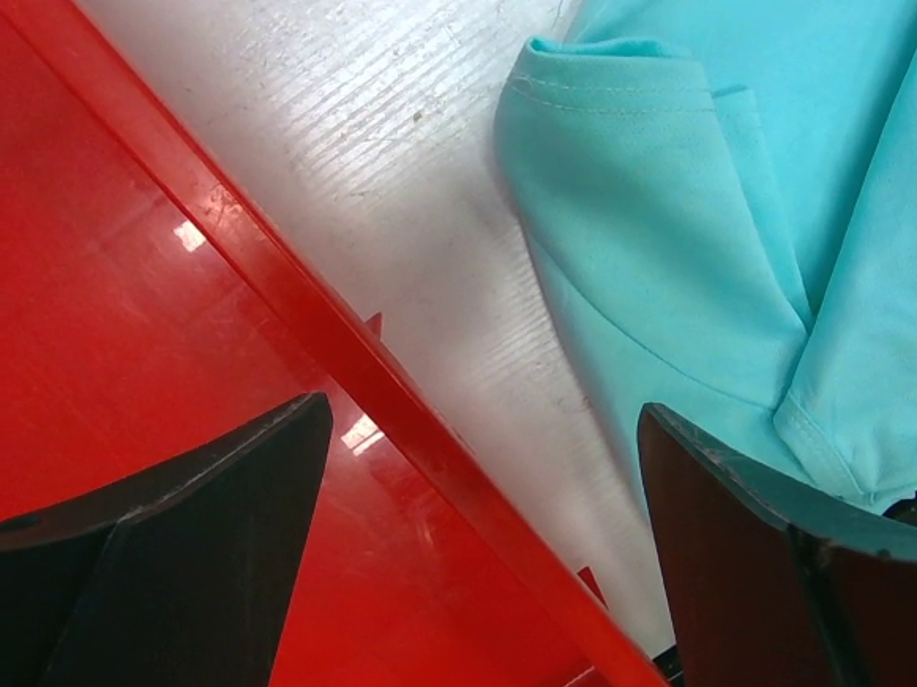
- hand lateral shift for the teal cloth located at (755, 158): Right: 10.1cm.
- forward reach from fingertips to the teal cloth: 12.5cm.
